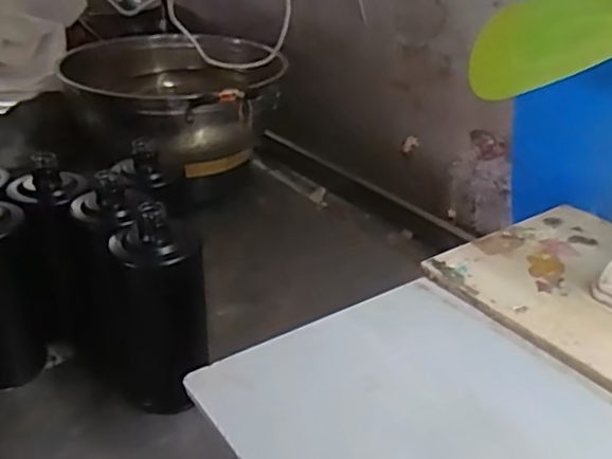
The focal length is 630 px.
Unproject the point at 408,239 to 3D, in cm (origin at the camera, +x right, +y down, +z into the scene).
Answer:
(14.8, 1.5, 90.9)

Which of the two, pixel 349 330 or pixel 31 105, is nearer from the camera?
pixel 349 330

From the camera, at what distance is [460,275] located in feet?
1.829

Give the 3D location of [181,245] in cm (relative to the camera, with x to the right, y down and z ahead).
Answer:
(-10.5, 1.4, 53.1)

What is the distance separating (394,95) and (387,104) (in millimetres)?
17

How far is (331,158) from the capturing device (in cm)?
96.3

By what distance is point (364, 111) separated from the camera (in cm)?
87.6

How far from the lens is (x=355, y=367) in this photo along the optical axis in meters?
0.460

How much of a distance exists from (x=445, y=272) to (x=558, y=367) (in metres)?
0.133

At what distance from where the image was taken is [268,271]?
0.849 metres

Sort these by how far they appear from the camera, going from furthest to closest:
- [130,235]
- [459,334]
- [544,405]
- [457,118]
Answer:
[457,118] > [130,235] > [459,334] > [544,405]

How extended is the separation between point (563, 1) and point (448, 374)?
0.927 feet

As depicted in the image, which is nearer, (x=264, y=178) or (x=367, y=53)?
(x=367, y=53)

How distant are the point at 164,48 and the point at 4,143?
30.1 cm

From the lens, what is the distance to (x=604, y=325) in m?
0.492

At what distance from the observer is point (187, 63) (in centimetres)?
106.9

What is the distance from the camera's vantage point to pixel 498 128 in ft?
2.443

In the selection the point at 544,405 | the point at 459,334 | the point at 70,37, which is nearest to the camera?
the point at 544,405

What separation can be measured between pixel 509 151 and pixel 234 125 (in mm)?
356

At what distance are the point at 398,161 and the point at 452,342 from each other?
0.470 meters

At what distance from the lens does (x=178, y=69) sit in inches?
42.03

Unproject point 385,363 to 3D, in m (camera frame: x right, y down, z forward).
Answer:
(0.059, 0.099, 0.462)

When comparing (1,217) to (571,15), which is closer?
(571,15)
